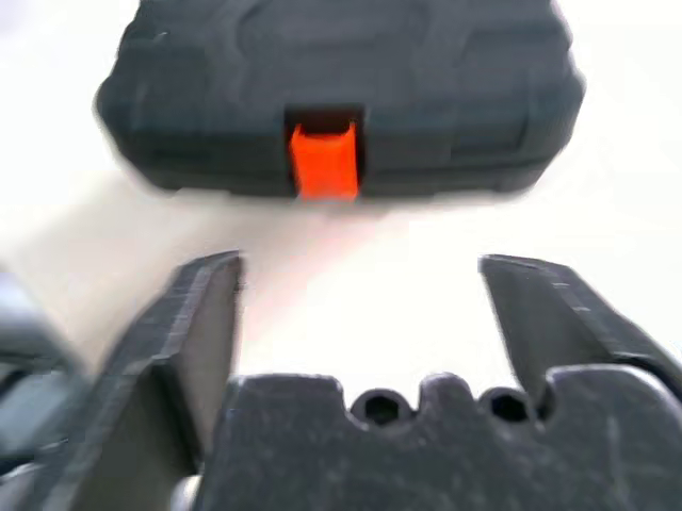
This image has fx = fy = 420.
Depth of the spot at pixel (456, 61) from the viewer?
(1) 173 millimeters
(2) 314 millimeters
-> (1) 173 millimeters
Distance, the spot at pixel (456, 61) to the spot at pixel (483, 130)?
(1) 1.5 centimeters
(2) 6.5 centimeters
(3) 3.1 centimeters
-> (3) 3.1 centimeters
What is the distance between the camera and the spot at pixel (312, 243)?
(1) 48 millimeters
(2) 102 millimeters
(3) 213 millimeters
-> (3) 213 millimeters
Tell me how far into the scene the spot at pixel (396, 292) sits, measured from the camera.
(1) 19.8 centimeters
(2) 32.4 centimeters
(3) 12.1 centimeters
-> (1) 19.8 centimeters
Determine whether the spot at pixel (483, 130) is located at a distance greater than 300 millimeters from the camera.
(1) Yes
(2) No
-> (2) No
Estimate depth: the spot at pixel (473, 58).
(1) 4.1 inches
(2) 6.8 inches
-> (2) 6.8 inches
